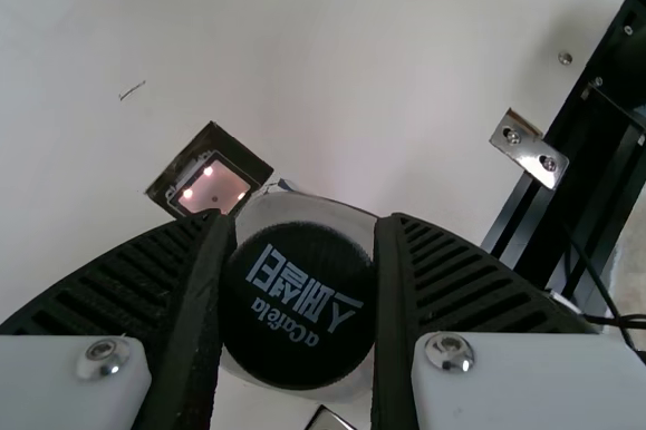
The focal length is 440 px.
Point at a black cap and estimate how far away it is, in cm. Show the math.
Location: (298, 284)
Edge pixels: (294, 388), (299, 223)
Apparent span = sqrt((299 - 294)^2 + (388 - 223)^2) = 165 px
Real span: about 3.9 cm
Depth = focal length * real span / apparent span = 440 * 3.9 / 165 = 10.4 cm
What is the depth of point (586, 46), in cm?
40.2
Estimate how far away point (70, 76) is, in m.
0.31
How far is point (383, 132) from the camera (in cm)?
34.4
